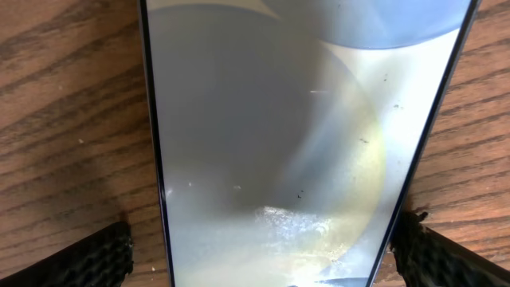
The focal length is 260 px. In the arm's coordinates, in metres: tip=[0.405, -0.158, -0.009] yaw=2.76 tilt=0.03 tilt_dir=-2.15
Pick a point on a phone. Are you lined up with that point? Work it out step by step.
Phone: at (298, 84)
Where the gripper would land: (253, 235)
Offset right in the image ≈ 0.012 m
Offset up in the image ≈ 0.056 m
Image right, in the arm's axes = (cos(yaw), sin(yaw)) = (cos(2.76), sin(2.76)) = (-0.928, 0.372)
Image up, in the arm's axes = (-sin(yaw), cos(yaw)) = (-0.372, -0.928)
Move = offset right × image right + offset up × image up = 0.012 × (-0.928, 0.372) + 0.056 × (-0.372, -0.928) = (-0.032, -0.048) m
Goal = tip + move = (0.405, -0.158) + (-0.032, -0.048) = (0.373, -0.206) m
Distance to move = √((-0.032)² + (-0.048)²) = 0.058 m
Lined up (within 0.02 m)? 0.058 ≥ 0.02, so no
